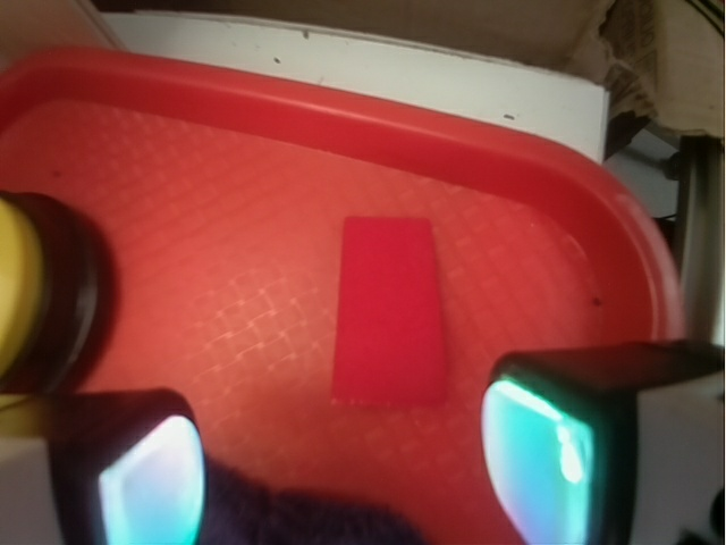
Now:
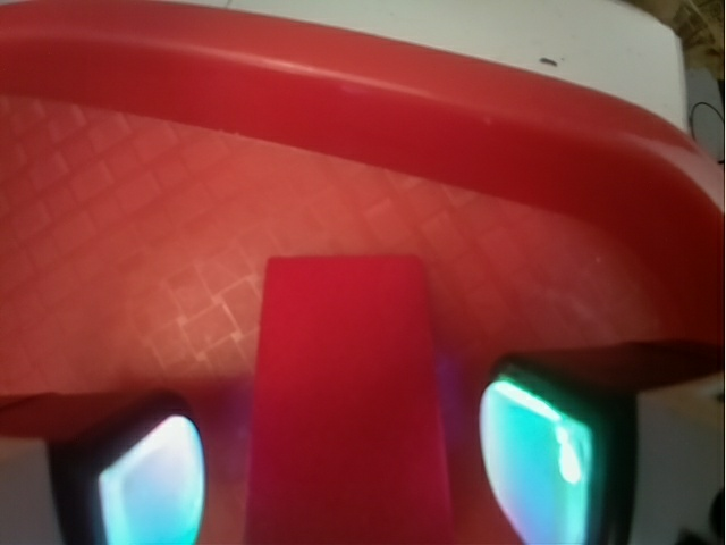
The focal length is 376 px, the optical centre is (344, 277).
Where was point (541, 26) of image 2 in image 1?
[506, 95]
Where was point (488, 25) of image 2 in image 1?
[474, 95]
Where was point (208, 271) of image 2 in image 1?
[311, 224]
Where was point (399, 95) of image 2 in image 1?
[419, 133]
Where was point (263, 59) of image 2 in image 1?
[351, 113]
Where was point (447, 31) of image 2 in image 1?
[449, 98]
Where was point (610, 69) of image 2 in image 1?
[549, 119]
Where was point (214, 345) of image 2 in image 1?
[313, 263]
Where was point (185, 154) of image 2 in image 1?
[299, 162]
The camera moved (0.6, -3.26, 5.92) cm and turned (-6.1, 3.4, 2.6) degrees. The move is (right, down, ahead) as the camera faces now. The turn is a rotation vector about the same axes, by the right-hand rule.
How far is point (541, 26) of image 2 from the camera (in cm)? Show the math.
Match in image 1: (506, 95)
Lens distortion: too large to triangulate
Estimated depth: about 8.6 cm
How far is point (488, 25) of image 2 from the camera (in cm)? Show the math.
Match in image 1: (474, 95)
Lens distortion: too large to triangulate
Estimated depth: about 8.6 cm
